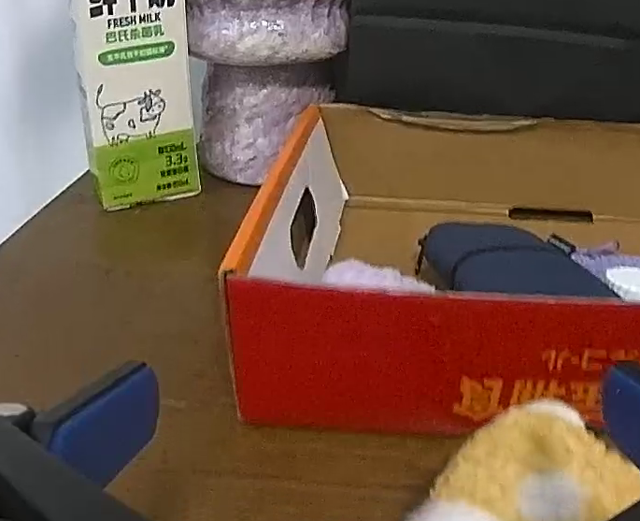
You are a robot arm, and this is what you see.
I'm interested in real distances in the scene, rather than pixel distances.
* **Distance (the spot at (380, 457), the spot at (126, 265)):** 20.9 cm
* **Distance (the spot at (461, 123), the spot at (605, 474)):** 29.5 cm
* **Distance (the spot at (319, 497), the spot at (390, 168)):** 25.8 cm
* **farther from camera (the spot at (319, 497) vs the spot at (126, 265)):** the spot at (126, 265)
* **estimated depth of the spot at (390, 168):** 45.5 cm
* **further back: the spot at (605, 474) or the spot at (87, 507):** the spot at (605, 474)
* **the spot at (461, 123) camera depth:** 43.3 cm
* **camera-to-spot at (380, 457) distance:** 26.5 cm
